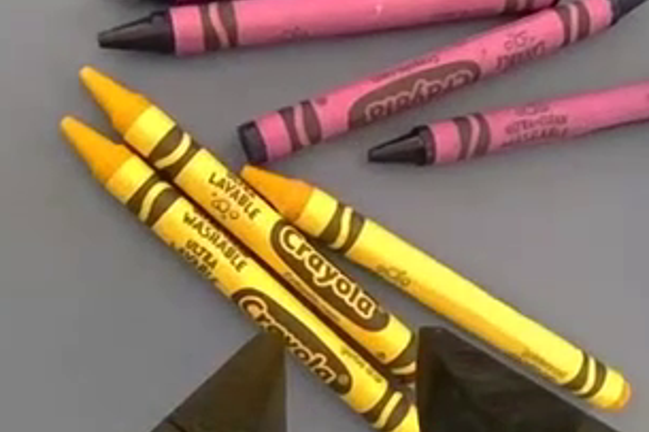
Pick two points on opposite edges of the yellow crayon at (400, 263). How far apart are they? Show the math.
Actual size ≈ 9.4 cm
Opposite edges: (244, 168), (627, 402)
Size in pixels = √((627 − 244)² + (402 − 168)²) = 449 px
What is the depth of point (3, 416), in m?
0.129
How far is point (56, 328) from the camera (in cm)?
13.1
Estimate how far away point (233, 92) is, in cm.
13.6
